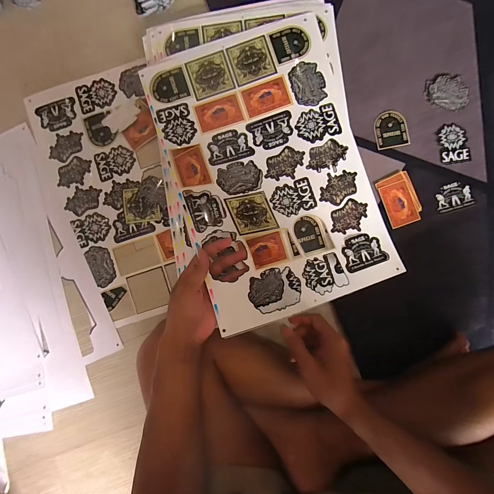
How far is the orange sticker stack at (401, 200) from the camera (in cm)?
47.1
